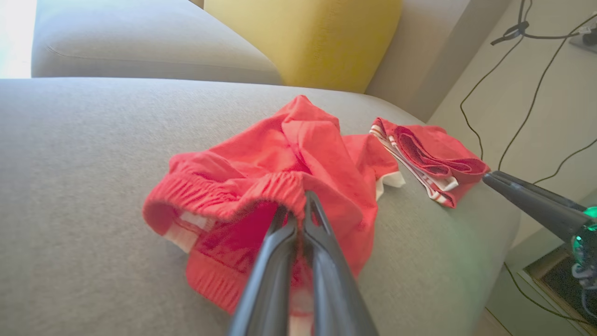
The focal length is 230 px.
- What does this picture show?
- A gripper is holding the elastic edge of a crumpled red garment on a grey sofa, with another red cloth item lying folded nearby and a second gripper reaching in from the right.
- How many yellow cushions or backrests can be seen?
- There is one.
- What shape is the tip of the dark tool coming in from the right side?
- It is long and narrow, tapering towards a point.
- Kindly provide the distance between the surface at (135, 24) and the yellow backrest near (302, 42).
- Approx. 17.0 inches
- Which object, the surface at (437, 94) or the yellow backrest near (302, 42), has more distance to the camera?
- The surface at (437, 94)
